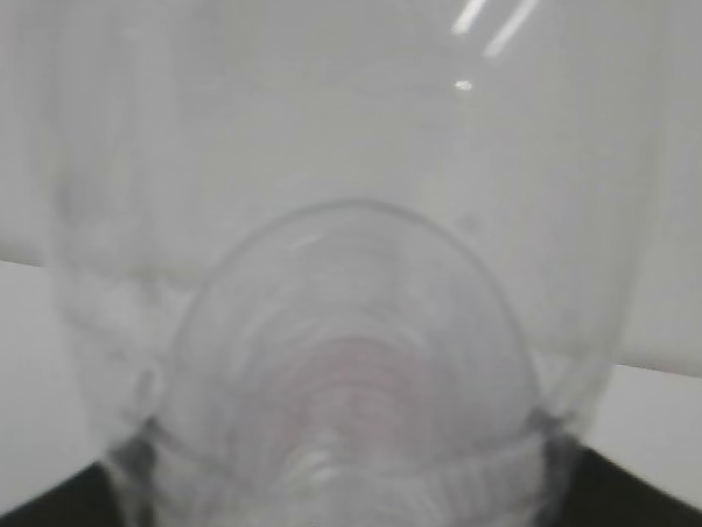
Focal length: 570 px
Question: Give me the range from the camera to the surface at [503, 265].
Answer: ~36.9 cm

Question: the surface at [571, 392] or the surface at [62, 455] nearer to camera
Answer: The surface at [62, 455]

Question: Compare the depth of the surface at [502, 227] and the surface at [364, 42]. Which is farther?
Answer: The surface at [502, 227]

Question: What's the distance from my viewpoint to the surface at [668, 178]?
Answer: ~31.6 cm

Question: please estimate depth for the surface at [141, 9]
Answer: ~30.9 cm

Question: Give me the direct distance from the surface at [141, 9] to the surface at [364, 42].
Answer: ~12.4 cm

